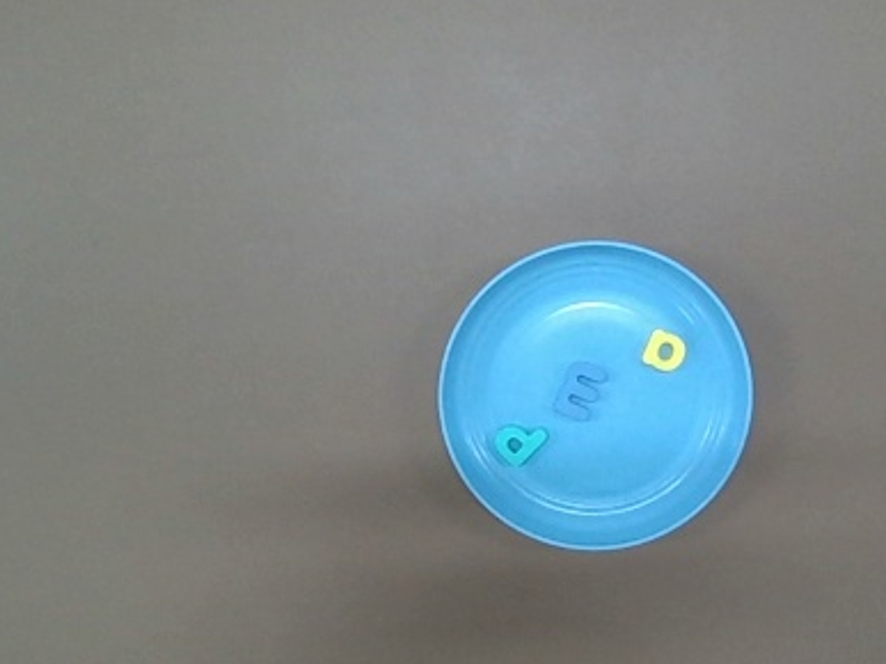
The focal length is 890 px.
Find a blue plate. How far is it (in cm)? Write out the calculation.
Position in the image: (619, 491)
Edge pixels: (485, 285), (706, 505)
Span in pixels = sqrt((706 - 485)^2 + (505 - 285)^2) = 312 px
Actual span ≈ 19.7 cm
Distance from the camera = focal length * actual span / span in pixels = 890 * 19.7 / 312 = 56.2 cm
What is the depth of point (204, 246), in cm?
56.4
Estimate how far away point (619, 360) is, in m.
0.573
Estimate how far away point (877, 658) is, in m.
0.615
